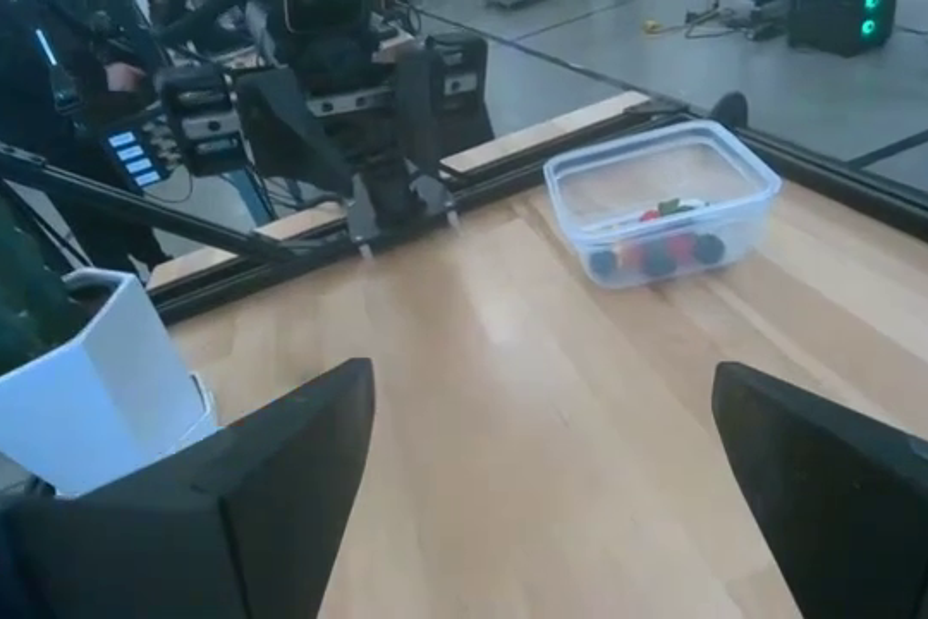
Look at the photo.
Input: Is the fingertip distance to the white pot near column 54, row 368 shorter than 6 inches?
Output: No.
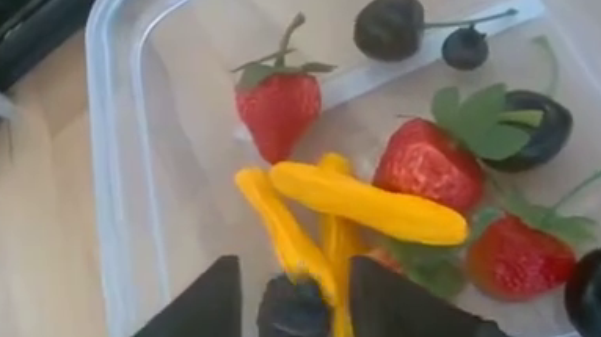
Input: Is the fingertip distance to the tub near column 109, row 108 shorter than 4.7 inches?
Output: Yes.
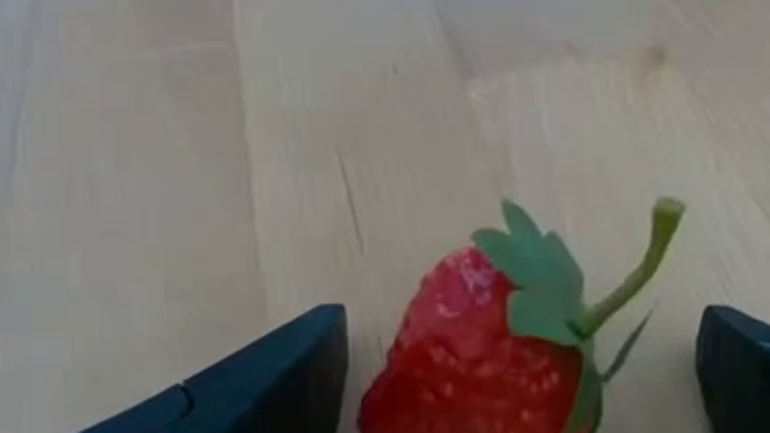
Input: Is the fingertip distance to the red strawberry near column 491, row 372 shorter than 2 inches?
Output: Yes.
